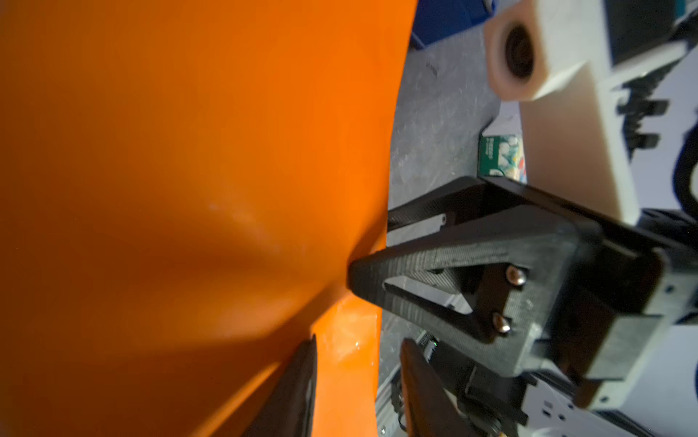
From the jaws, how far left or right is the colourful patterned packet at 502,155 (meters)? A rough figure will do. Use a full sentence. In the left-right direction, the colourful patterned packet at 502,155 is displaced from the claw by 0.24 m right.
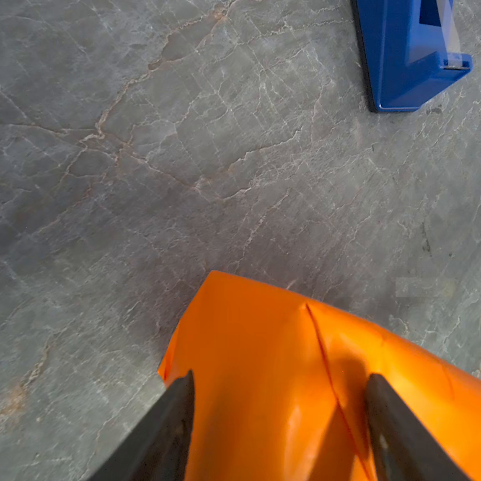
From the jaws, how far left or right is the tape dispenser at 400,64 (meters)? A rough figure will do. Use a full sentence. In the left-right direction, the tape dispenser at 400,64 is displaced from the claw by 0.11 m right.
